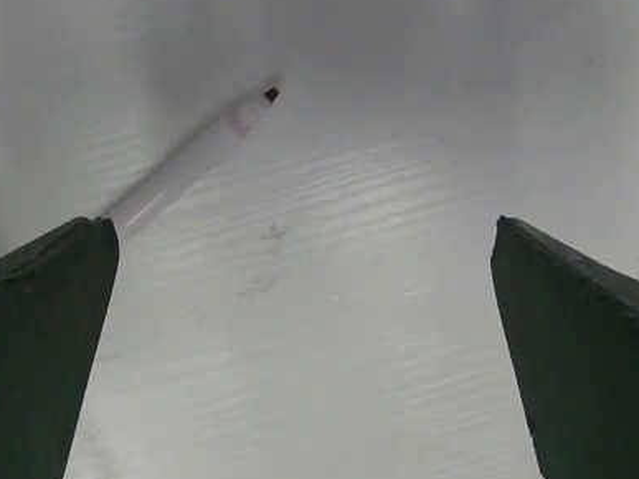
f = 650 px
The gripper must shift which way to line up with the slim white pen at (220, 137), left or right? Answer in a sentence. From the hand's current position, the slim white pen at (220, 137) is to the left.
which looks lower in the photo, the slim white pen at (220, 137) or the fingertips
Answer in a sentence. The fingertips are lower in the photo.
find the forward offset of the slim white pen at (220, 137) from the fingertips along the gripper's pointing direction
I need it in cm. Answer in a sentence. Depth-wise, along the approach, the slim white pen at (220, 137) lies in front of the fingers by 4.0 cm.
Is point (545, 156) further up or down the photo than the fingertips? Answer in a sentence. Point (545, 156) is further up in the photo.
